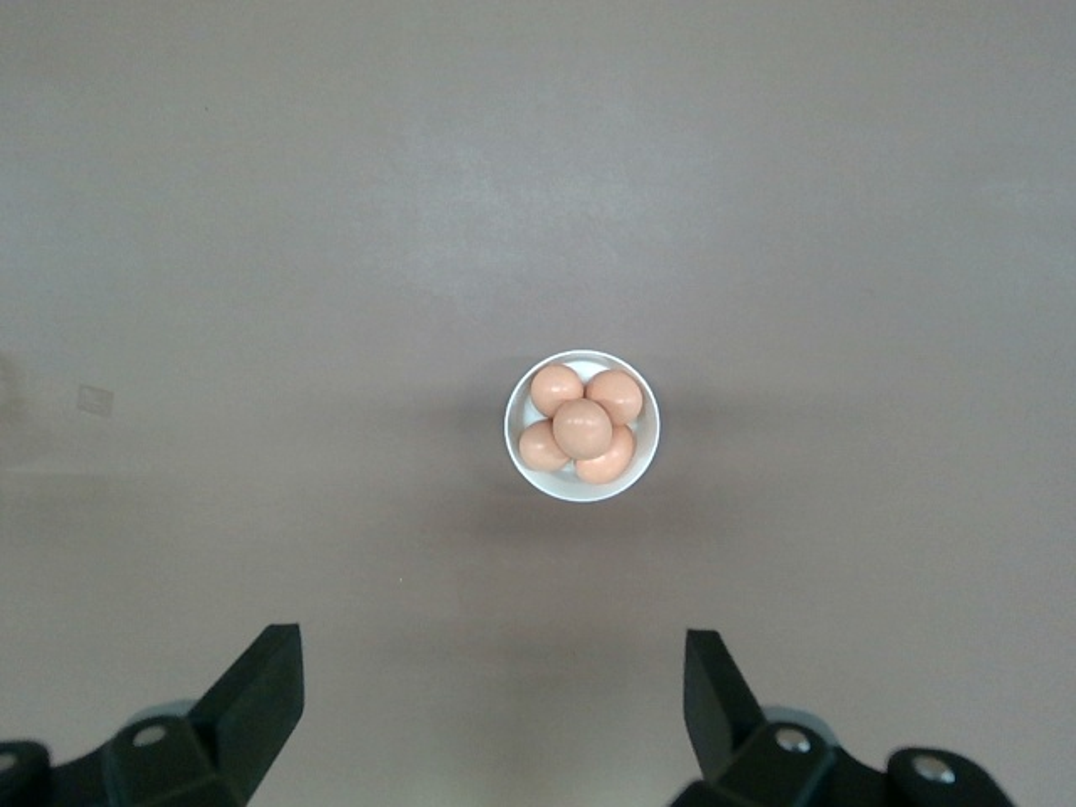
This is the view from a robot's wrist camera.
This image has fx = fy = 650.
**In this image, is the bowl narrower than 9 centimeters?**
no

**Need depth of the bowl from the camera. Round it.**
52 centimeters

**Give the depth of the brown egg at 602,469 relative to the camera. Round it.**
51 centimeters

